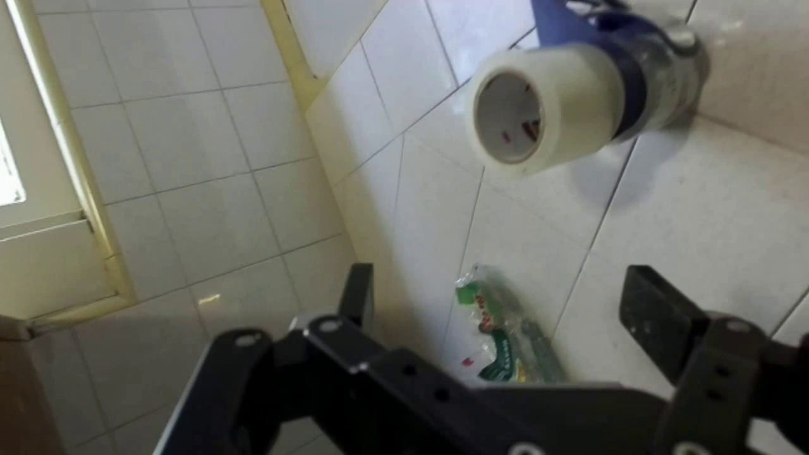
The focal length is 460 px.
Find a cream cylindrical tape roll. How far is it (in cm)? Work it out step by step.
Location: (546, 93)
Endpoints: (467, 127), (622, 83)
Size in pixels = √((622 - 467)² + (127 - 83)²) = 161 px
Actual size ≈ 7.3 cm
Distance from the camera = focal length × actual size / size in pixels = 460 × 7.3 / 161 = 20.9 cm
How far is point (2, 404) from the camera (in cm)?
29.0
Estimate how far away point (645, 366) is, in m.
0.313
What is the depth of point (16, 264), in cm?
44.8
